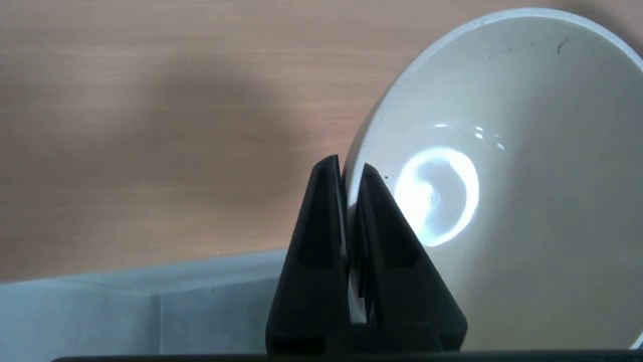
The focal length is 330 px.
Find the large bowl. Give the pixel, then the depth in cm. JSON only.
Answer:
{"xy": [522, 151], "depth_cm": 16.2}

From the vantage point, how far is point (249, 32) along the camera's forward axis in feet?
1.187

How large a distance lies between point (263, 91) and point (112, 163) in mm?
159

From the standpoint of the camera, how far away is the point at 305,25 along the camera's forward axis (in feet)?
1.253

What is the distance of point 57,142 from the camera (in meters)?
0.287

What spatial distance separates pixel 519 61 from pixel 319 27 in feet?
0.971

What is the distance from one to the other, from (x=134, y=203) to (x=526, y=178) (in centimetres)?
29.8

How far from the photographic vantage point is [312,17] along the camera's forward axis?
0.388m

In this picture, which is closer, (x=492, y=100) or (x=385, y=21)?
(x=492, y=100)

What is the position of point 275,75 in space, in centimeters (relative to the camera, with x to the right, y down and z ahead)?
(-4.9, -11.8, 35.3)

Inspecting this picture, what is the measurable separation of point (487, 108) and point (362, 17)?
0.306 meters

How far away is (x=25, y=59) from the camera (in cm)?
29.8

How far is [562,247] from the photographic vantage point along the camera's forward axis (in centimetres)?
15.5

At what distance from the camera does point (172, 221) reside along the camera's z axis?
0.294 metres

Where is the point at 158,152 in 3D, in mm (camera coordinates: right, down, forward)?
(-151, -31, 304)

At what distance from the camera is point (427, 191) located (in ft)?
0.539

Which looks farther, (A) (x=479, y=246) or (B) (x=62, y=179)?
(B) (x=62, y=179)

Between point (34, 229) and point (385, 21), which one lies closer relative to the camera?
point (34, 229)
